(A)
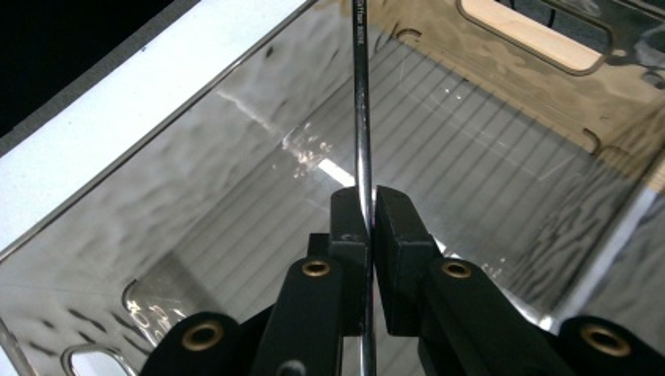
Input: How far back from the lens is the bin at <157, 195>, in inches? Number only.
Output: 6.4
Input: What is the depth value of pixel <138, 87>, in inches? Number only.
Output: 9.6
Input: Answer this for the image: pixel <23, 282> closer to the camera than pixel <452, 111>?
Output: Yes
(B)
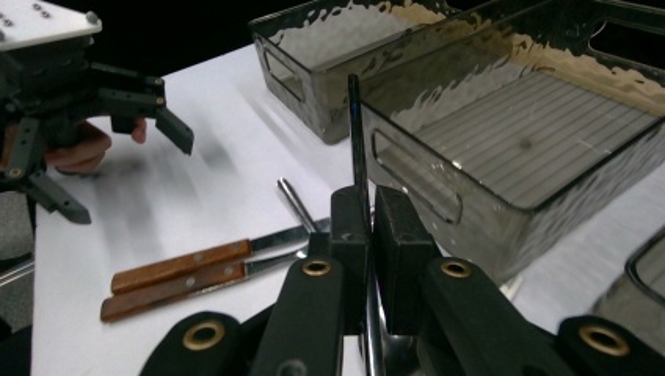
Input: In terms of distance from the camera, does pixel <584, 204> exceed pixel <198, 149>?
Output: No
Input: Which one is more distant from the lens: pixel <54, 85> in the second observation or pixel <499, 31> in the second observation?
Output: pixel <499, 31> in the second observation
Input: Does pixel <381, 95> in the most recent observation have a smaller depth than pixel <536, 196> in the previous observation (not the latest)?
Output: No
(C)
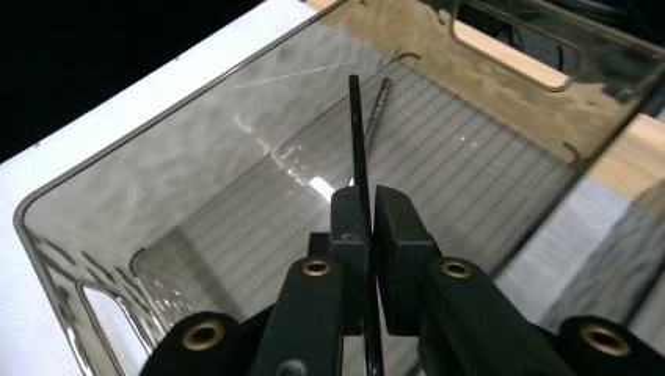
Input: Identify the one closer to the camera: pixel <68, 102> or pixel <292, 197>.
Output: pixel <292, 197>
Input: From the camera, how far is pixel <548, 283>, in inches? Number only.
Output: 7.2
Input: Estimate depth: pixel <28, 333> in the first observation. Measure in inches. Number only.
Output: 4.7
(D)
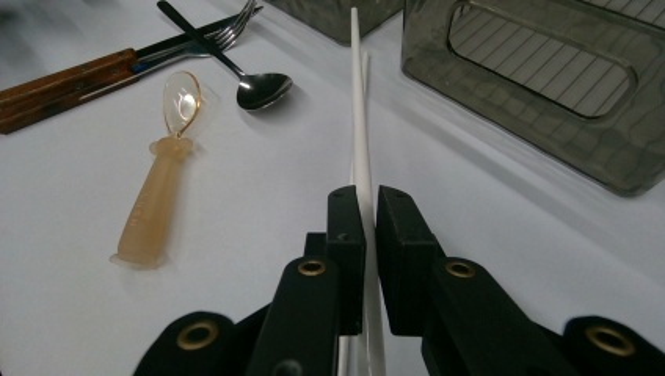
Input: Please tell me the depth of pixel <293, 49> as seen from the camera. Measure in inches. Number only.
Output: 9.8
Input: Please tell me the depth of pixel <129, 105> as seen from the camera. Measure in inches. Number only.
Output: 9.5
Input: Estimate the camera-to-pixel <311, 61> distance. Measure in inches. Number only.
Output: 9.5
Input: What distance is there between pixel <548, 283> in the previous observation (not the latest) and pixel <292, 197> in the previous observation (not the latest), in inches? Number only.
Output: 6.0
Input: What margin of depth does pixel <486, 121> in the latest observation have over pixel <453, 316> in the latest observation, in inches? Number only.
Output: 5.6
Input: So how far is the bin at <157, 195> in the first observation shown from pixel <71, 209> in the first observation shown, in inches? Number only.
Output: 1.5
